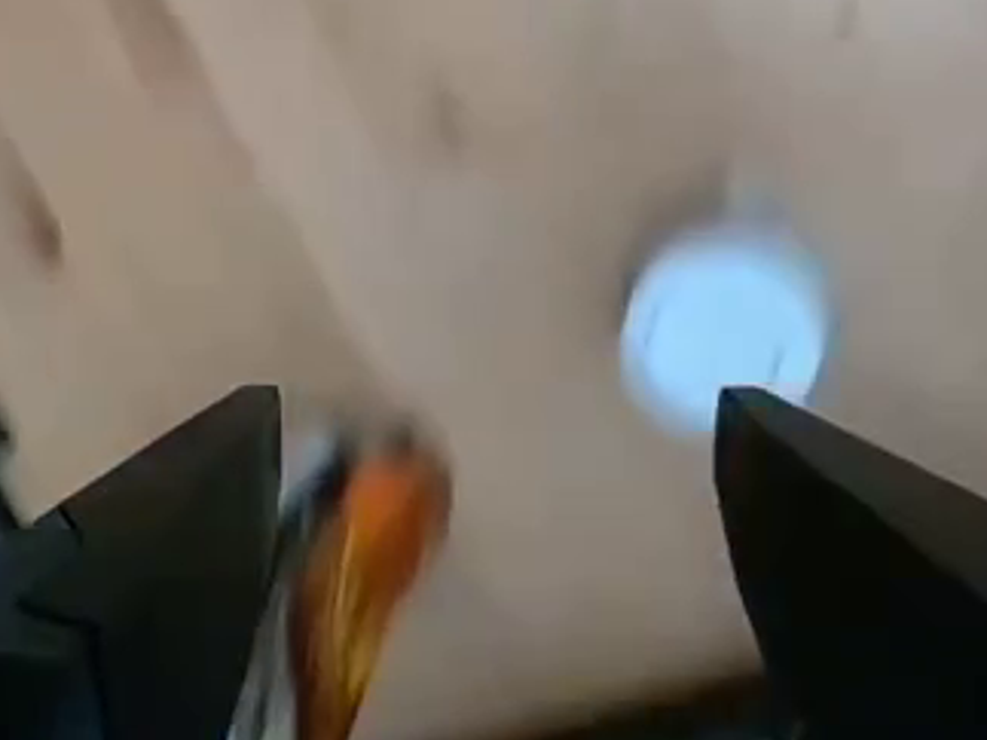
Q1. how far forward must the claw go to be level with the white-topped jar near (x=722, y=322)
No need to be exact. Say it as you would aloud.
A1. Eleven centimetres.

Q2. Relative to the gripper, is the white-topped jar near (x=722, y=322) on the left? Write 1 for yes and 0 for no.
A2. 0

